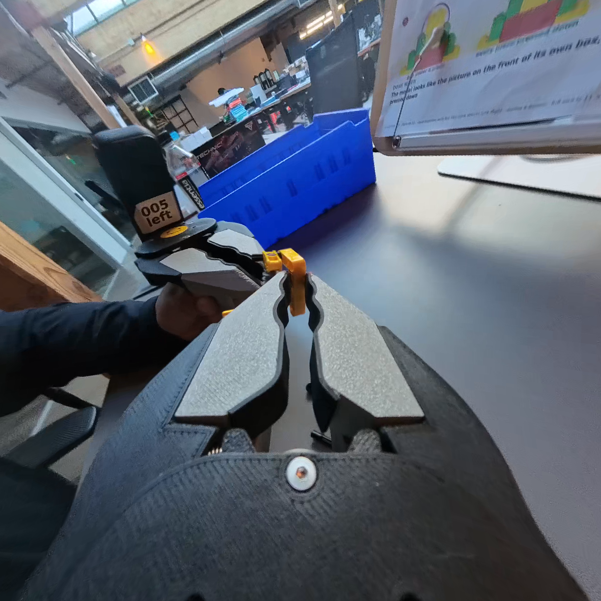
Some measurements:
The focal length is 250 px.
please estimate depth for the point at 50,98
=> Somewhere near 4.996 m.
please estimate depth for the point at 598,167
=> Somewhere near 0.230 m.
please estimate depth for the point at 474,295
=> Somewhere near 0.198 m.
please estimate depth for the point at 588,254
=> Somewhere near 0.182 m.
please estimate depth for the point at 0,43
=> Somewhere near 3.255 m.
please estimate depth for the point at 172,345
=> Somewhere near 0.309 m.
